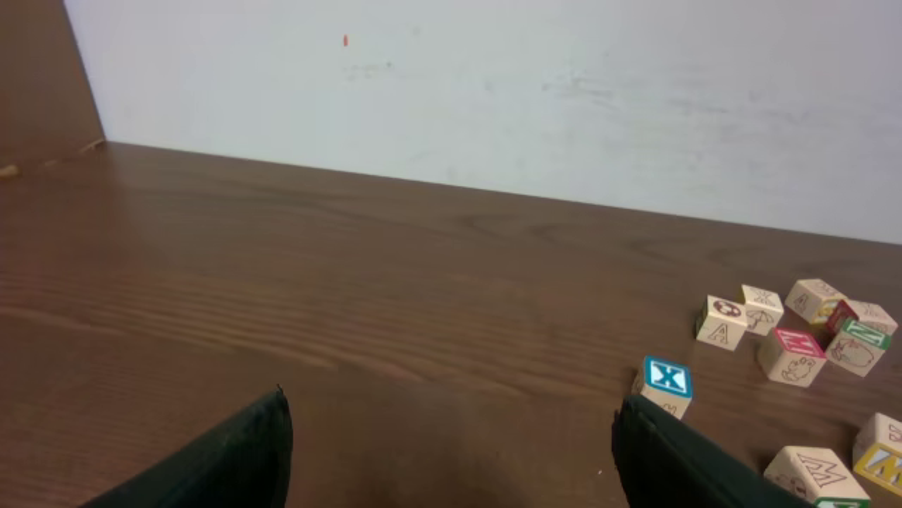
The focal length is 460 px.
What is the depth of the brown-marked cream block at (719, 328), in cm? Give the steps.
Physical size ≈ 3.8 cm
Edge pixels: (714, 345), (728, 302)
Size in pixels = sqrt((728 - 714)^2 + (345 - 302)^2) = 45 px
Depth = focal length * physical size / size in pixels = 460 * 3.8 / 45 = 38.8 cm
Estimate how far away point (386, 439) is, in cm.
27.8
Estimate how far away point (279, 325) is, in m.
0.36
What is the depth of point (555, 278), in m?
0.45
